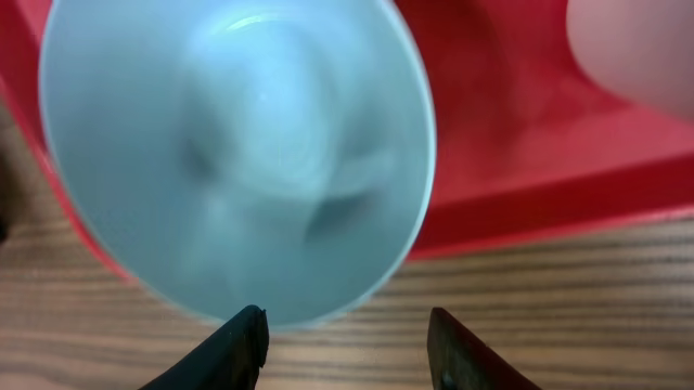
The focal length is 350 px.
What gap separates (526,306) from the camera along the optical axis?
0.480 ft

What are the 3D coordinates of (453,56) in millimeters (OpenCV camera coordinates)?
(38, -48, 122)

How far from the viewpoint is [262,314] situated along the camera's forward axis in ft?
0.31

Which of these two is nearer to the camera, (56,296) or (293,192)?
(293,192)

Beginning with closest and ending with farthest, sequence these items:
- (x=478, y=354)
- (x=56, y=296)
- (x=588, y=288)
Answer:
1. (x=478, y=354)
2. (x=588, y=288)
3. (x=56, y=296)

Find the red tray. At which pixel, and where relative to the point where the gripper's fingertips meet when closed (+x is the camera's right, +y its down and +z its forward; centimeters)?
(510,172), offset (6.1, -4.3, 3.4)

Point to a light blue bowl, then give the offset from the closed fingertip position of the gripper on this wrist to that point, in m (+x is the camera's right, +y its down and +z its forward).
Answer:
(234,152), offset (-0.046, -0.053, 0.055)

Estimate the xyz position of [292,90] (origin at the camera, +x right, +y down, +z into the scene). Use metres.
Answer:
(-0.020, -0.040, 0.137)

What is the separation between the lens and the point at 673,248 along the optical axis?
126 millimetres

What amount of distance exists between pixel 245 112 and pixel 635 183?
0.14m

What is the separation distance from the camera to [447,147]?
0.432ft

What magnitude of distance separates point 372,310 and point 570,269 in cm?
8.5

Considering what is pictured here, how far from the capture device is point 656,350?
0.456 ft

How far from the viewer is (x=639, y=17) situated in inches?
4.13

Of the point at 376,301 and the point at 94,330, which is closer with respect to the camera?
the point at 376,301

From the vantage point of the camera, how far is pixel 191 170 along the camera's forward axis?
0.15 metres

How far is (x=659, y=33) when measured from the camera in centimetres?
10.5

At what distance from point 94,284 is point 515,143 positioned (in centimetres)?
23.2

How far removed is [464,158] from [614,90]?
50mm
